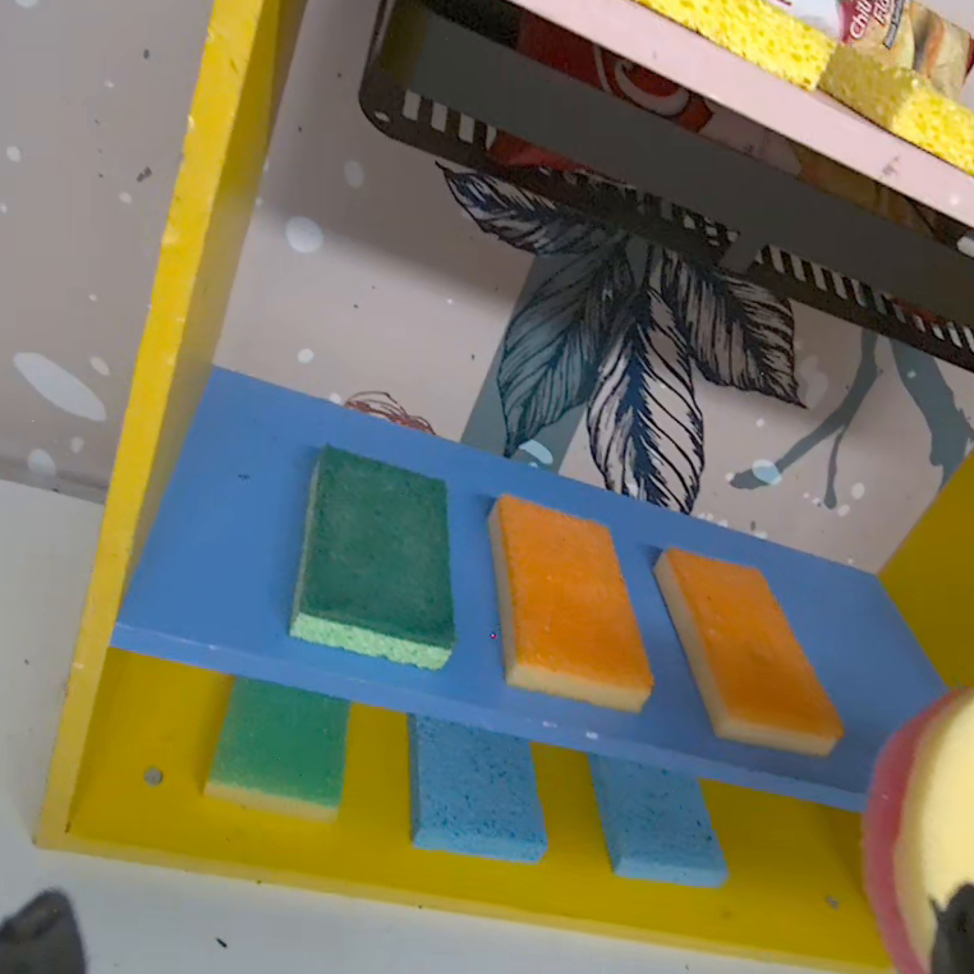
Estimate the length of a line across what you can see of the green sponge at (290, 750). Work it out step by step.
Actual size ≈ 6.8 cm
Endpoints: (220, 733), (346, 764)
Size in the image = √((346 − 220)² + (764 − 733)²) = 130 px
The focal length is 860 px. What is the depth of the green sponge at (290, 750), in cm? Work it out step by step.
Distance = focal length × actual size ÷ size in the image = 860 × 6.8 ÷ 130 = 45.0 cm
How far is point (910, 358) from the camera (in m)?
0.679
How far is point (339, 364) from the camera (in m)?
0.621
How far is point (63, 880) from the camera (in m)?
0.398
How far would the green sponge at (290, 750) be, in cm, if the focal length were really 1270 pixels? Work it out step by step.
Distance = focal length × actual size ÷ size in the image = 1270 × 6.8 ÷ 130 = 66.4 cm
